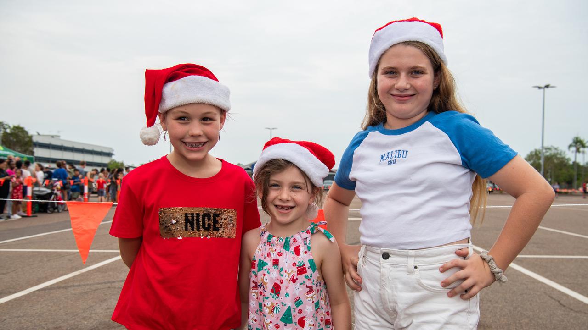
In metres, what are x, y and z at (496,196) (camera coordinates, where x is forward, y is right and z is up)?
(32.56, 16.48, -2.56)

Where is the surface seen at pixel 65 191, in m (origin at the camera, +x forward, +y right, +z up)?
(15.95, -9.13, -1.07)

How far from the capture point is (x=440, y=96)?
195cm

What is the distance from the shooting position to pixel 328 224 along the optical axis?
2377mm

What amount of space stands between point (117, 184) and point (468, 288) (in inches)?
801

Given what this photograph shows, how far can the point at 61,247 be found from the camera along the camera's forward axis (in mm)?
7367

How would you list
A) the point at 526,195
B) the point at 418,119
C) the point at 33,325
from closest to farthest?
the point at 526,195
the point at 418,119
the point at 33,325

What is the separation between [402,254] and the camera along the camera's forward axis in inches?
68.4

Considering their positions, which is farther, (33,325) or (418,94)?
(33,325)

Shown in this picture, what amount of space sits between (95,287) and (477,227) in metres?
8.26

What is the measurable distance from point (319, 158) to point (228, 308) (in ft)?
3.25

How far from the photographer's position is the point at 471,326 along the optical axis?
5.40ft

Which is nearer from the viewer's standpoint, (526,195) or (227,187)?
(526,195)

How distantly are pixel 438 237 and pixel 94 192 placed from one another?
24620mm

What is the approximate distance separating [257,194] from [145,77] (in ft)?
2.83

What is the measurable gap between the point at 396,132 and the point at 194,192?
105 cm

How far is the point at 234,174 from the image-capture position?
7.12ft

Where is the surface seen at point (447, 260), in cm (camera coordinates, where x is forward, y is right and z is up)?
(168, 65, -40)

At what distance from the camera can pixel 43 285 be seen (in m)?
4.87

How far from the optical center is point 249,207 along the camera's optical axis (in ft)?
7.43

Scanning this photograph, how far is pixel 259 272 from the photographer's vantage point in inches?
84.1

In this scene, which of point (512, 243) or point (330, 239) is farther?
point (330, 239)

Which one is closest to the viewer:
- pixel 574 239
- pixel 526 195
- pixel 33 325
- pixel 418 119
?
pixel 526 195
